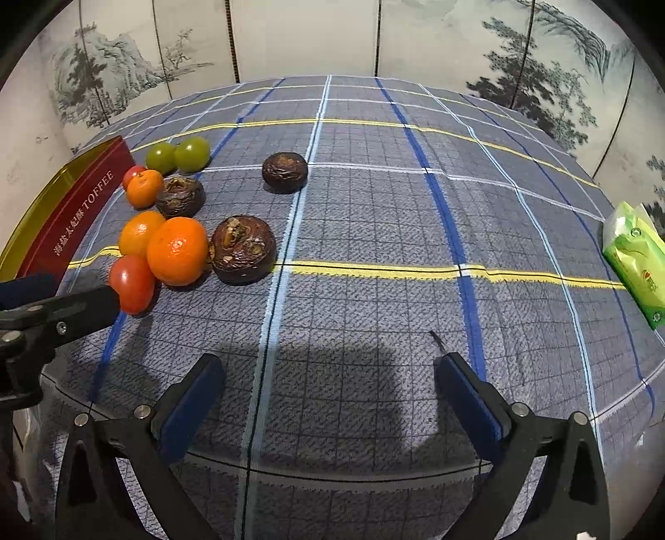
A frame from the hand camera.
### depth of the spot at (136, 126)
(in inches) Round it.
Close to 14 inches.

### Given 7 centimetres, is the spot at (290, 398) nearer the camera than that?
No.

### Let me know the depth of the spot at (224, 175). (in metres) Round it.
The camera is 0.20 metres from the spot at (224, 175).

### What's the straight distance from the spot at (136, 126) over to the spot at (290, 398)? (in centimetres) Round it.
I'd say 63 centimetres.

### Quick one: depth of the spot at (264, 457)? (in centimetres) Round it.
Somewhere near 9 centimetres.

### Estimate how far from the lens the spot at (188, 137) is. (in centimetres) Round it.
It's roughly 26 centimetres from the lens.

